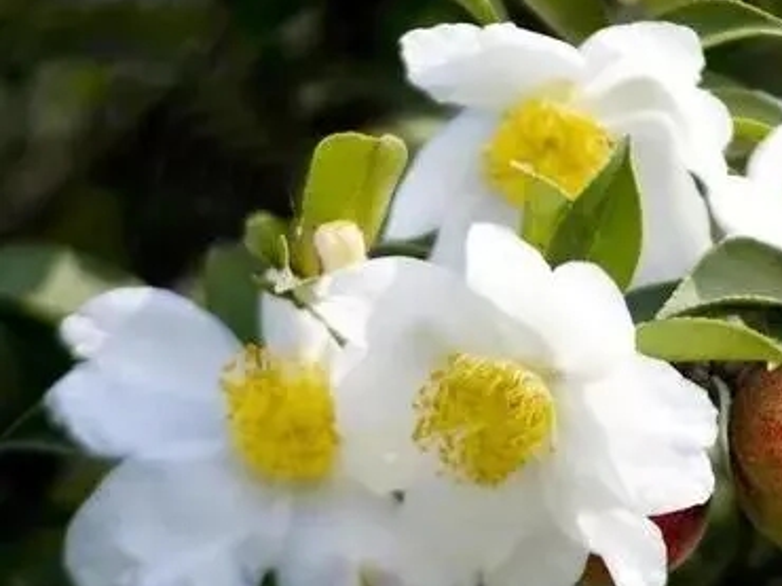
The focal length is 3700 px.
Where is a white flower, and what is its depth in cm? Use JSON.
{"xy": [525, 428], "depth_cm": 57.9}
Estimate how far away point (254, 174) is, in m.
0.766
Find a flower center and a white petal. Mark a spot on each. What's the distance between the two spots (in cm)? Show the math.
Flower center: pixel (482, 417), depth ~ 58.0 cm
White petal: pixel (174, 546), depth ~ 61.5 cm
Offset across the image ~ 5.6 cm
Depth offset = 61.5 - 58.0 = 3.5 cm
Straight-line distance = sqrt(offset across the image**2 + depth offset**2) = sqrt(5.6**2 + 3.5**2) = 6.6 cm
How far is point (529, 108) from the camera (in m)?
0.608
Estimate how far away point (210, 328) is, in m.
0.639
